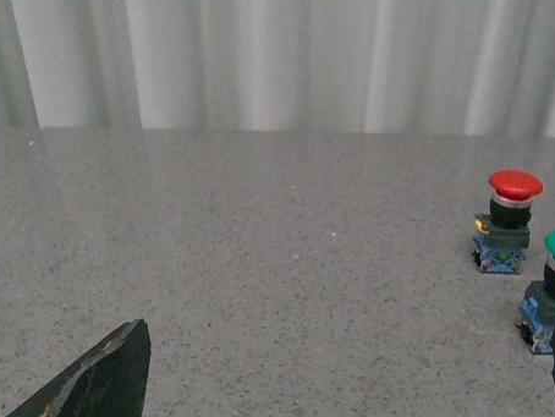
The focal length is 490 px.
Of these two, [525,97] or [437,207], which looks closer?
[437,207]

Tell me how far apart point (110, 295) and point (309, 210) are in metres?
0.202

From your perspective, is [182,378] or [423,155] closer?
[182,378]

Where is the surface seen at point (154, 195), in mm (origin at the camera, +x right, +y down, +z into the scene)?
(-127, -13, 511)

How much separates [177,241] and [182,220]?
0.038 meters

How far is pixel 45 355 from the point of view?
30.7cm

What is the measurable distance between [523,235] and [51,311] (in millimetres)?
350

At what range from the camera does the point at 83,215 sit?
0.474m

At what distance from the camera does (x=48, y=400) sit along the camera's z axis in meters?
0.073

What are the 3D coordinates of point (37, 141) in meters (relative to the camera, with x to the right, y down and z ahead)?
(-0.320, -0.089, 0.665)

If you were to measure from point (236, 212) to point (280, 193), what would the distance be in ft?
0.193

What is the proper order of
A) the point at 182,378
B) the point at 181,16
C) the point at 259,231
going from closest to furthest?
the point at 182,378
the point at 259,231
the point at 181,16

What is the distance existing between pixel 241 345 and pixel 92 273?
148 mm

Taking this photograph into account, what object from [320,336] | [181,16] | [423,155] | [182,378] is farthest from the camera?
[181,16]

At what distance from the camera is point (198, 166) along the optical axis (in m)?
0.579

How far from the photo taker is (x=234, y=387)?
28.1cm

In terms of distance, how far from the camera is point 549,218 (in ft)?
1.513

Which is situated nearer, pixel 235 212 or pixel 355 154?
pixel 235 212

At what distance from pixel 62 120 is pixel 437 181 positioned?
528 mm

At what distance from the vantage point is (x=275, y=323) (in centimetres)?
33.0

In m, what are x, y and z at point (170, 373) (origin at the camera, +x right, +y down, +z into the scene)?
(-0.064, 0.099, 0.292)

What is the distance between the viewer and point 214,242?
0.427m

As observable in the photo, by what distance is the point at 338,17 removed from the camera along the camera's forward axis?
2.103 feet
